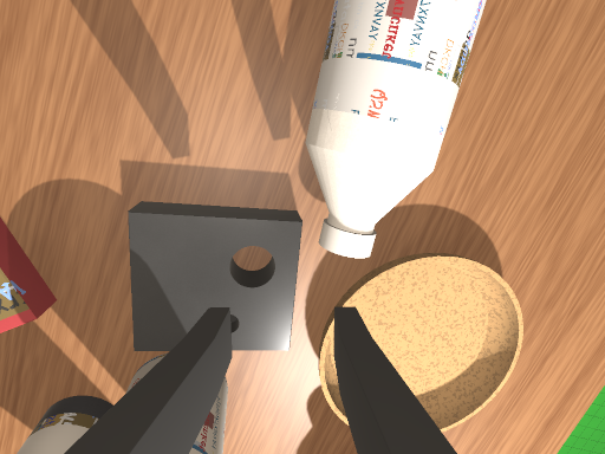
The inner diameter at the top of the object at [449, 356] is 13.9 cm.
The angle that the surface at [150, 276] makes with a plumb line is 90 deg.
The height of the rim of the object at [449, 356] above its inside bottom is 2.1 cm.
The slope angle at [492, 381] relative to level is 79 deg.
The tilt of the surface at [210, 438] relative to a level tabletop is 90 deg.
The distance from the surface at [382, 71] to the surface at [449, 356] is 21.9 cm.
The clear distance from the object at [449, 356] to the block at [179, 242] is 2.0 cm.
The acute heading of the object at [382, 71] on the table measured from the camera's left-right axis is 78 deg.
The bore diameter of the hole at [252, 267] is 2.6 cm.
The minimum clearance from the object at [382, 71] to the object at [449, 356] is 2.1 cm.
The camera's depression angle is 71 deg.
